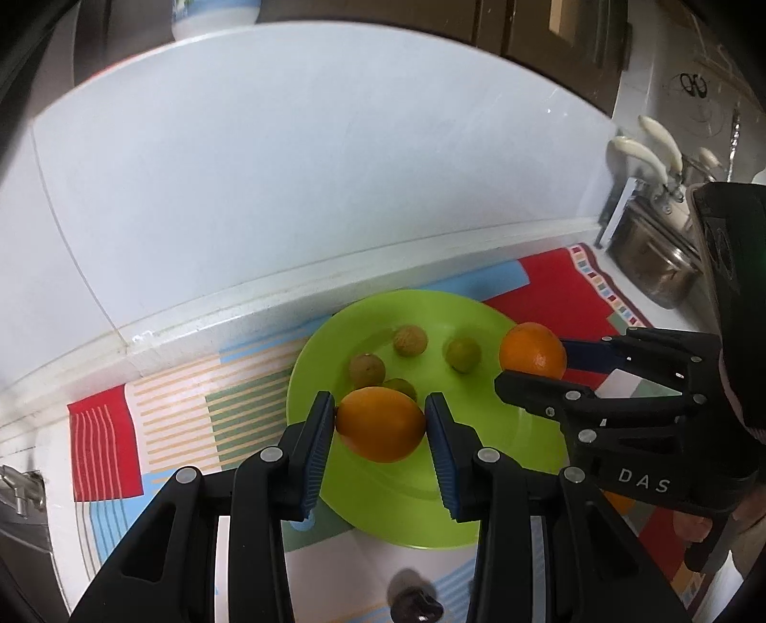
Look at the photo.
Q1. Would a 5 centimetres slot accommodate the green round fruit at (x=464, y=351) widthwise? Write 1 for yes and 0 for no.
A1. 1

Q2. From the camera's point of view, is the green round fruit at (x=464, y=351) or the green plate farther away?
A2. the green round fruit

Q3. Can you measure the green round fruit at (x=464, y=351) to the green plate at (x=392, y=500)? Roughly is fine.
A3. 12 centimetres

